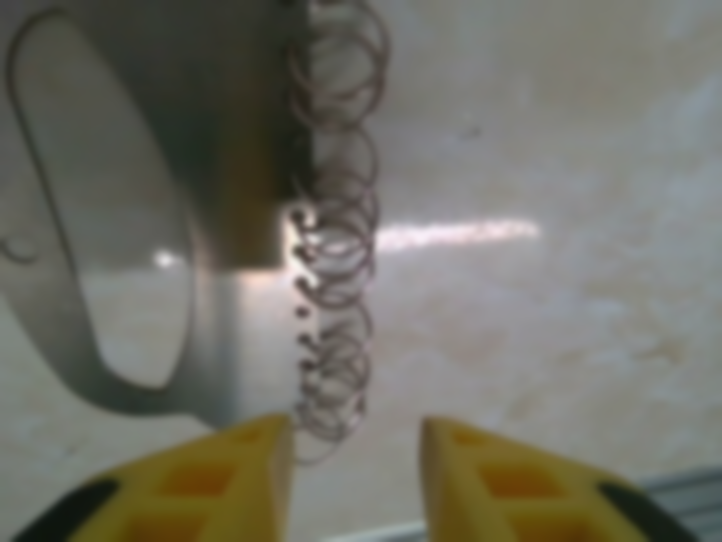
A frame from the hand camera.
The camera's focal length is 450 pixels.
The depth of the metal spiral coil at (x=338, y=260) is 131 mm.
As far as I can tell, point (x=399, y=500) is 194 mm from the camera.
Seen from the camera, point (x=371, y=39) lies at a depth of 104 mm.
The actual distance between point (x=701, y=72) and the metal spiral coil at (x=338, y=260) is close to 115 mm.
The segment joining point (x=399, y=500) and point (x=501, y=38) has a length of 180 mm.
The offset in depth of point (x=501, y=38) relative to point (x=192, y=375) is -32 mm.
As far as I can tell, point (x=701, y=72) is 123 mm from the camera.
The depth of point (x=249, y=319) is 135 mm.
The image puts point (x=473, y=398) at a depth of 171 mm.
